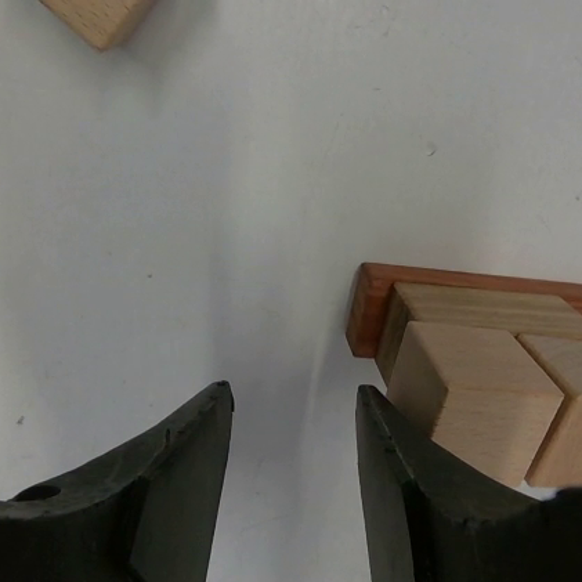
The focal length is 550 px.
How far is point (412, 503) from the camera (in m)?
0.071
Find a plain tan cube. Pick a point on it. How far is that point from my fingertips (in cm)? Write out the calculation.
Where the fingertips would meet: at (291, 396), depth ~ 14.9 cm
Plain tan cube: at (463, 383), depth ~ 12.1 cm
Ahead = object depth - fingertip depth = 12.1 - 14.9 = -2.8 cm
Right of the fingertips ~ 3.9 cm
Down from the fingertips ~ -0.6 cm
Straight-line distance = sqrt(ahead**2 + right**2 + down**2) = sqrt((-2.8)**2 + 3.9**2 + (-0.6)**2) = 4.8 cm
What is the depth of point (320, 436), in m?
0.217
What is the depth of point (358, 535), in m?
0.250
